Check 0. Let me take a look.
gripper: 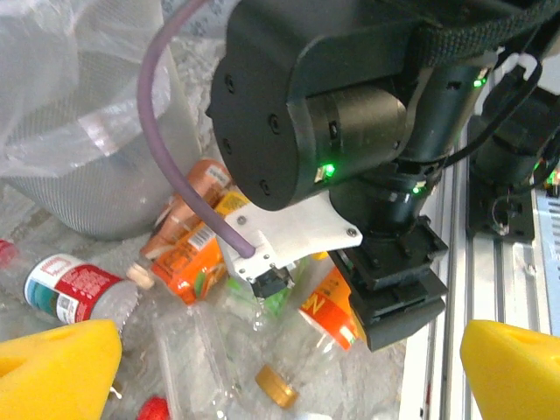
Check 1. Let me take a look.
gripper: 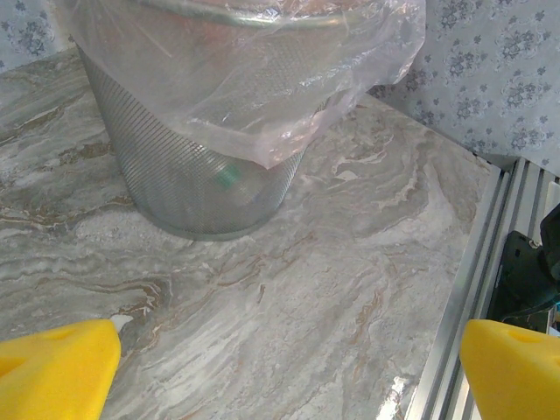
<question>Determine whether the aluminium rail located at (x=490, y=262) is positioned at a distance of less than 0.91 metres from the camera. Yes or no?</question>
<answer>yes</answer>
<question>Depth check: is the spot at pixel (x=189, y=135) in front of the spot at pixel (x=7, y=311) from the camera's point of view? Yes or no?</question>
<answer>yes</answer>
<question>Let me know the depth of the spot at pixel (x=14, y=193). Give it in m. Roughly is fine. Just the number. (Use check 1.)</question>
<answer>0.40</answer>
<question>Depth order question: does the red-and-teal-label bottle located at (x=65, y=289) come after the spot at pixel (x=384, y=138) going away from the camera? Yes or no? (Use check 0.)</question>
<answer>yes</answer>
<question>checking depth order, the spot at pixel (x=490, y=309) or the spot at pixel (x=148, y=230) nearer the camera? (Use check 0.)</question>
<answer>spot at pixel (x=490, y=309)</answer>
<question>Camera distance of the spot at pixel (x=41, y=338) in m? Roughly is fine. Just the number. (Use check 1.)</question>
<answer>0.08</answer>
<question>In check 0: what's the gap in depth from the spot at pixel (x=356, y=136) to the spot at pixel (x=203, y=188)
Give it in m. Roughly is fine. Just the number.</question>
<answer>0.28</answer>
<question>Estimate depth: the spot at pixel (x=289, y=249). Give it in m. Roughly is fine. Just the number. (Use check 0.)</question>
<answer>0.19</answer>
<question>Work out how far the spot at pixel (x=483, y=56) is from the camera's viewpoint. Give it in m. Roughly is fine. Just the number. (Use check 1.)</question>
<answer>0.60</answer>
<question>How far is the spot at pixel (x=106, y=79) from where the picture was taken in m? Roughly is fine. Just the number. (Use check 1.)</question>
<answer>0.26</answer>
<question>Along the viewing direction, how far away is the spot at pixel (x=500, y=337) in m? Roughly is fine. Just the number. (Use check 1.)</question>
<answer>0.08</answer>
